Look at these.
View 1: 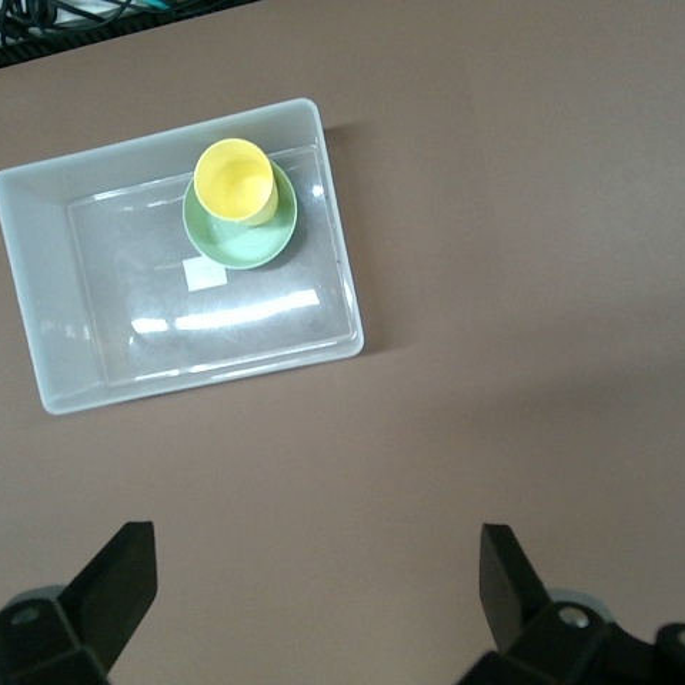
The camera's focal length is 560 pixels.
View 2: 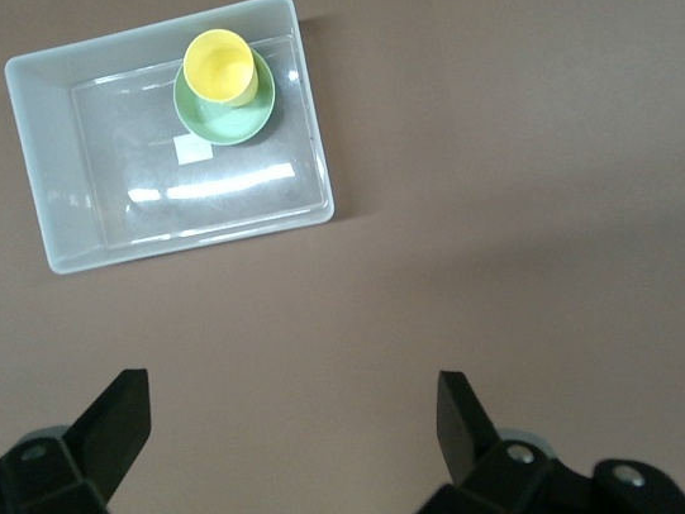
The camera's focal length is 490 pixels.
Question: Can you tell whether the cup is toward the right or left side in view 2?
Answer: left

